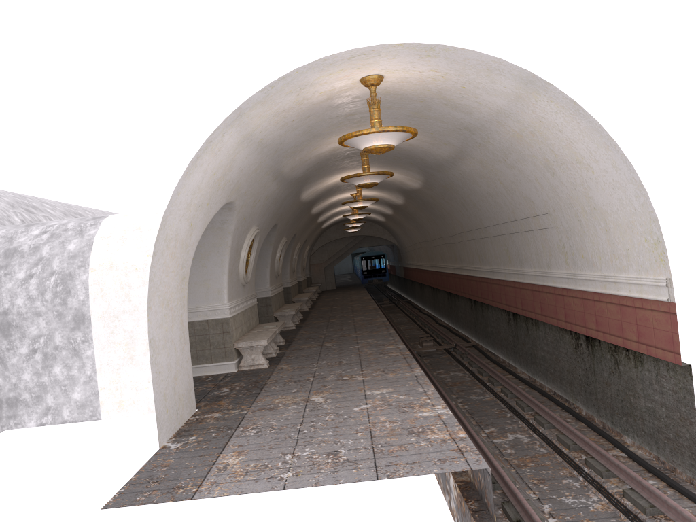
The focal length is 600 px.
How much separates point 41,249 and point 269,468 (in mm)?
5015

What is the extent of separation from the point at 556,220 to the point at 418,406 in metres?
4.03

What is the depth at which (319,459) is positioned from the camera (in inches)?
217

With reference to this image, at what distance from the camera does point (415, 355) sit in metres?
15.1

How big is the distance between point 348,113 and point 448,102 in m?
1.58

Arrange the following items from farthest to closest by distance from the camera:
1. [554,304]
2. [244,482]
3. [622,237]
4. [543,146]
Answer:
[554,304] → [543,146] → [622,237] → [244,482]

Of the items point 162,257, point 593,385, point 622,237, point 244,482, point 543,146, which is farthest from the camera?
point 593,385

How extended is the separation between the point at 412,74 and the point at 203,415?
5027mm

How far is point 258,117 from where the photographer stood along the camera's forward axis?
23.7 ft

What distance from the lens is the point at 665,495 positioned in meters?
6.33

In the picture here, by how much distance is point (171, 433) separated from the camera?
6833 millimetres

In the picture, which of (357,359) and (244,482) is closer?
(244,482)

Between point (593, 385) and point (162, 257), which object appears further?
point (593, 385)

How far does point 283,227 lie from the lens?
16.8 m

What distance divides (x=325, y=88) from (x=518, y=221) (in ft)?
17.2

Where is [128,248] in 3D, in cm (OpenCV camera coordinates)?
(-300, -17, 825)

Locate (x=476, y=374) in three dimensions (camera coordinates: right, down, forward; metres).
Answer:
(2.84, 2.51, 13.36)

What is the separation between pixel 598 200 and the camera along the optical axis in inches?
299

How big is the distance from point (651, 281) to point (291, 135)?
526 cm

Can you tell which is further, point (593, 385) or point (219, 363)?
point (219, 363)

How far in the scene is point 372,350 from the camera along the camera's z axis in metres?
11.5

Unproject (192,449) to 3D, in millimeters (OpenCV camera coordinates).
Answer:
(-1603, 1947, 6223)

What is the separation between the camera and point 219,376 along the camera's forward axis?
10371 millimetres
